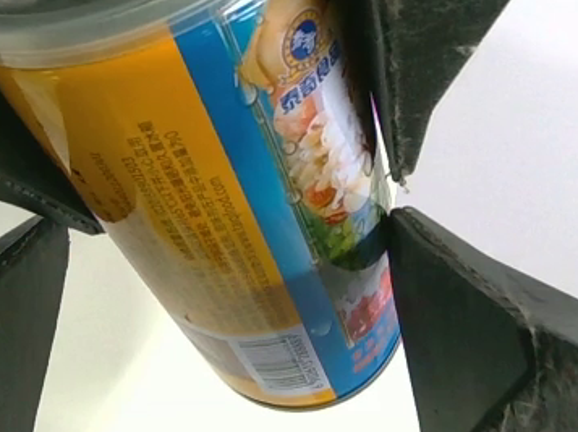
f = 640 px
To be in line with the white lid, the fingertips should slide 2.6 centimetres to the left.
